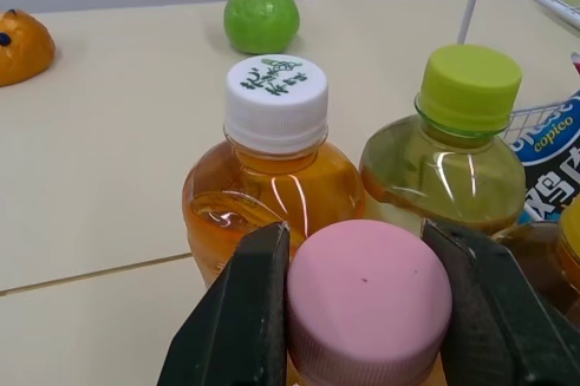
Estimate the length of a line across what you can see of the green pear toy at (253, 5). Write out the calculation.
Real size ~ 6.8 cm
Edge pixels: (226, 5), (295, 5)
Apparent size = 295 - 226 = 69 px
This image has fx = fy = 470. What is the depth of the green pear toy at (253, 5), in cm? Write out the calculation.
Distance from the camera = focal length * real size / apparent size = 470 * 6.8 / 69 = 46.3 cm
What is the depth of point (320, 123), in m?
0.134
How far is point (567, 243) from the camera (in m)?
0.112
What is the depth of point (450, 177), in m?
0.152
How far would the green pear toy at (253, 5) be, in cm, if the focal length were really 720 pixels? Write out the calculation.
Distance from the camera = focal length * real size / apparent size = 720 * 6.8 / 69 = 71.0 cm
